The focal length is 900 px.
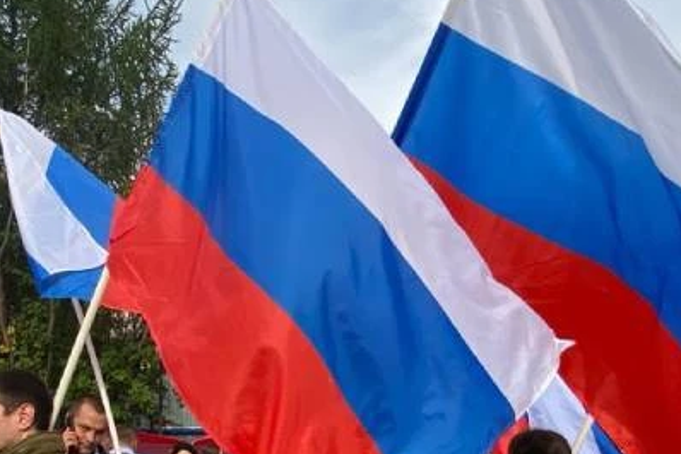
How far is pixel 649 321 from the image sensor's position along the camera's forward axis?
3.37 metres

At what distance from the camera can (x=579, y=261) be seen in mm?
3457

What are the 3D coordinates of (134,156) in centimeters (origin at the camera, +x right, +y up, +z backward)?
(-467, 158, -2023)

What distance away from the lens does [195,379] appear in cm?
306

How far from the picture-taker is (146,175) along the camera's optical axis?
3435mm

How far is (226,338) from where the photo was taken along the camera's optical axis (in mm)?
3128

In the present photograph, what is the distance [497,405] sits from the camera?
3047 mm

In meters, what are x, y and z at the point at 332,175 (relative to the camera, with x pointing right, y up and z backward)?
(-0.04, 0.18, -3.35)

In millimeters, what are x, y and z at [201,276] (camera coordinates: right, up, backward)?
(-509, -180, -3245)

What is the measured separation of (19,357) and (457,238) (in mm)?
16923

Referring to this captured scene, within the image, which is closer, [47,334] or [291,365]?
[291,365]

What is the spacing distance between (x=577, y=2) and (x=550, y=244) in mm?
899

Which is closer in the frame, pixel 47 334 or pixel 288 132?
pixel 288 132

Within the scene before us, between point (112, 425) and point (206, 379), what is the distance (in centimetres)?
212

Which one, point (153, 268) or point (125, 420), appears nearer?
point (153, 268)

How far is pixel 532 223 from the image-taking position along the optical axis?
3493 millimetres

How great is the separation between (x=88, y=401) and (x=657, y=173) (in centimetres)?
355

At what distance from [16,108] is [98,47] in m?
2.46

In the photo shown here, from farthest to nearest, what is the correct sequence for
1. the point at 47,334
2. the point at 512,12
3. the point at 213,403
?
the point at 47,334, the point at 512,12, the point at 213,403

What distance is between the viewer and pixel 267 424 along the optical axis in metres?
3.02

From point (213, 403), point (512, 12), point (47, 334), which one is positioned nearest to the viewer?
point (213, 403)

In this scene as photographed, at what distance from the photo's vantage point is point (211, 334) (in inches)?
124

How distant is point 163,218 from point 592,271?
1.58 m
